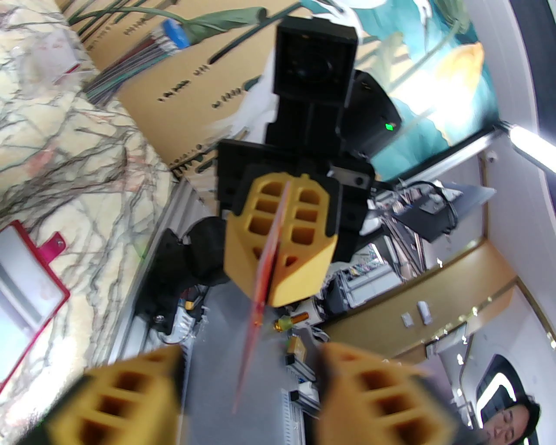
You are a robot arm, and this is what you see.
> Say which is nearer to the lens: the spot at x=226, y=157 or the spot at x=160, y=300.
the spot at x=226, y=157
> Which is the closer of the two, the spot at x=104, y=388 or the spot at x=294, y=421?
the spot at x=104, y=388
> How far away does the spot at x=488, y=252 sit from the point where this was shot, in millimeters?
2436 millimeters
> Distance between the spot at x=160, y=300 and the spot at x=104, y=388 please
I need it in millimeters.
347 millimeters
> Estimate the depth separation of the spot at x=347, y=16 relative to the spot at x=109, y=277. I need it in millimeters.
174 millimeters
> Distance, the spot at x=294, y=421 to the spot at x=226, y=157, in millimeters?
685 millimeters
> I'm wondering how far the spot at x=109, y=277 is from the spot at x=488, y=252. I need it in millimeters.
3624 millimeters
